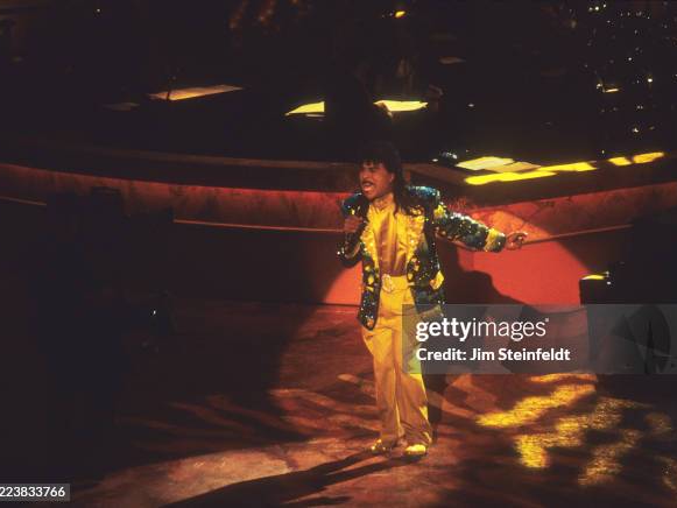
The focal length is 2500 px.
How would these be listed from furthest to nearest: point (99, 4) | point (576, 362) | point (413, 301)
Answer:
1. point (99, 4)
2. point (576, 362)
3. point (413, 301)

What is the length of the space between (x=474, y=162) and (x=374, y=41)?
568 cm

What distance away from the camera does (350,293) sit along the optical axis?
2056 cm

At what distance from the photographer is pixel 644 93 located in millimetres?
25719

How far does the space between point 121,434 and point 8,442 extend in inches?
28.4

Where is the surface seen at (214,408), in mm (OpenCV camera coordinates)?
(-824, 1030, 16656)

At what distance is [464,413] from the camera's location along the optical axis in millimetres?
16188

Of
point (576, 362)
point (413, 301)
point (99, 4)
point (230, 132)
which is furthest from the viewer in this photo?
point (99, 4)

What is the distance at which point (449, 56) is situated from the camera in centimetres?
3541

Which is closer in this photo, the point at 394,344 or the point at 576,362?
the point at 394,344

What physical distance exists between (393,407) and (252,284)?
661 cm

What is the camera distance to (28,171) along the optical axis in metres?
23.5

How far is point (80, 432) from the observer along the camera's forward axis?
15601mm

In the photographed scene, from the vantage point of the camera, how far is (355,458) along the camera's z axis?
14.7 metres

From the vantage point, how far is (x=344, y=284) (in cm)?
2053

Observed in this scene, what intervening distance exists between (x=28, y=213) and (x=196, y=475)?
9.44 meters

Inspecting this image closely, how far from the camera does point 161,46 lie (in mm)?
32843

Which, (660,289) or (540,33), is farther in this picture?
(540,33)

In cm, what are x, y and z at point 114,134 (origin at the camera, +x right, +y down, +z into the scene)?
(-226, -121, 2525)

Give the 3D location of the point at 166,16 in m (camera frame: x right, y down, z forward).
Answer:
(-2.37, -3.26, 34.31)

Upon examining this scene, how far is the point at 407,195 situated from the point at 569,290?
17.5 ft

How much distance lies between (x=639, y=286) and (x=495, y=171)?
3448 millimetres

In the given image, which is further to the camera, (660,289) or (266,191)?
(266,191)
